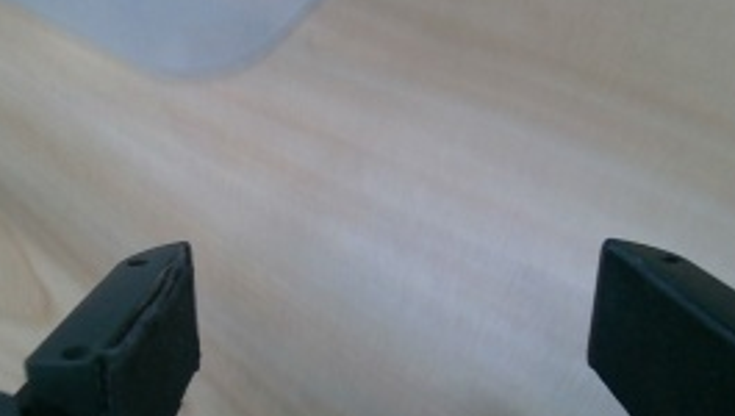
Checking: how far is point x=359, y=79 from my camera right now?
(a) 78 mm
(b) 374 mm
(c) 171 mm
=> c
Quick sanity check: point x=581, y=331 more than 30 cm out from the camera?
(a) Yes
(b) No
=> b
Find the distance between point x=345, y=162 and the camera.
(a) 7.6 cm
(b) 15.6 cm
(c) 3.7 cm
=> b
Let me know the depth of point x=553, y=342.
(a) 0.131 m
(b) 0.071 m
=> a
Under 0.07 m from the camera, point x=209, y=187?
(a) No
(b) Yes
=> a
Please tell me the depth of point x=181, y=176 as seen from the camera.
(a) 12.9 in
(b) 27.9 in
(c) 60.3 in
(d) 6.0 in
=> d
